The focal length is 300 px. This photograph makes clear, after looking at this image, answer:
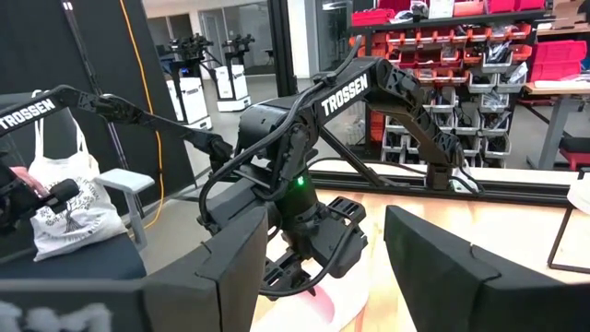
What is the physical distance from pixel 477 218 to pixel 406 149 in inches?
74.23

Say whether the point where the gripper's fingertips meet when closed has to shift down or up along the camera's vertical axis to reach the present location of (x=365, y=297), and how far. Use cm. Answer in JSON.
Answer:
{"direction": "down", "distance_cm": 18.5}

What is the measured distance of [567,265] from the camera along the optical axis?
48.7 cm

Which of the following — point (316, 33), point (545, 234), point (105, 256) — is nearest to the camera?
point (545, 234)

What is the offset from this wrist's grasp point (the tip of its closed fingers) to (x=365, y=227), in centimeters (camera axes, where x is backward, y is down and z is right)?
(-52.2, 10.8, 13.7)

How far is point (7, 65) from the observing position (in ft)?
5.352

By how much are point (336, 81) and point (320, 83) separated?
26 millimetres

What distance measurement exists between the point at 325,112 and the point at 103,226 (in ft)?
3.687

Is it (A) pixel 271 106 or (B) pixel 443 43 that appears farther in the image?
(B) pixel 443 43

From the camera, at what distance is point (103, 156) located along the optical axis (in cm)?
207.6

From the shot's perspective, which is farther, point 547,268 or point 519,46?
point 519,46

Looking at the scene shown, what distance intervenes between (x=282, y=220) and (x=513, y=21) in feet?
7.375

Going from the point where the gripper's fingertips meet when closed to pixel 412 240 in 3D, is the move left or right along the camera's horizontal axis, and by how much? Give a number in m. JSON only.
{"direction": "right", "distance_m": 0.022}

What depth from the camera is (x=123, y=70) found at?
2120 millimetres

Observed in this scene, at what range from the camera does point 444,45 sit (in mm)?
2056

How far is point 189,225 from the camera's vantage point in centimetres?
214.3

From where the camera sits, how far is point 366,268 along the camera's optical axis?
524 millimetres

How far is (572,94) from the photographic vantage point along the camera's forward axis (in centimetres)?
193.7

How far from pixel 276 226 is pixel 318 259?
0.223 ft

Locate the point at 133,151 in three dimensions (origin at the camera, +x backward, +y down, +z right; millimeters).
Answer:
(-2239, -120, -1232)

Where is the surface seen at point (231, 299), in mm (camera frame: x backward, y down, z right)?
(-67, 30, -15)

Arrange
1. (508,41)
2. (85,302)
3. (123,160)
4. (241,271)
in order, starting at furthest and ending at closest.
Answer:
(123,160)
(508,41)
(241,271)
(85,302)

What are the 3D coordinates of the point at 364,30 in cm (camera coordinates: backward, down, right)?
(-241.7, -111.4, 55.8)

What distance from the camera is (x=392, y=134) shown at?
243.5cm

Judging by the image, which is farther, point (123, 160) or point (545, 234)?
point (123, 160)

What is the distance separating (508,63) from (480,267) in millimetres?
2362

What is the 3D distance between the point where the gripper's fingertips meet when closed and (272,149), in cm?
21.2
